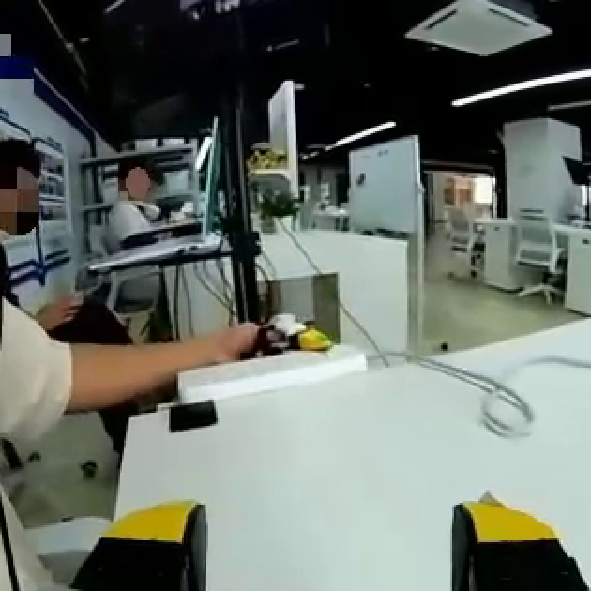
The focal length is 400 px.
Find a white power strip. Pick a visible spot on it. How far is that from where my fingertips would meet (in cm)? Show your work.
Where the fingertips would meet: at (362, 490), depth ≈ 12.8 cm
White power strip: at (299, 368), depth ≈ 44.6 cm
Ahead = object depth - fingertip depth = 44.6 - 12.8 = 31.8 cm
Right of the fingertips ≈ -4.6 cm
Down from the fingertips ≈ -1.0 cm
Distance = √(ahead² + right² + down²) = √(31.8² + (-4.6)² + (-1.0)²) = 32.1 cm
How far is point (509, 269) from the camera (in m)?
3.801
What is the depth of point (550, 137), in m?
4.750
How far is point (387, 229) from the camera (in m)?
2.460
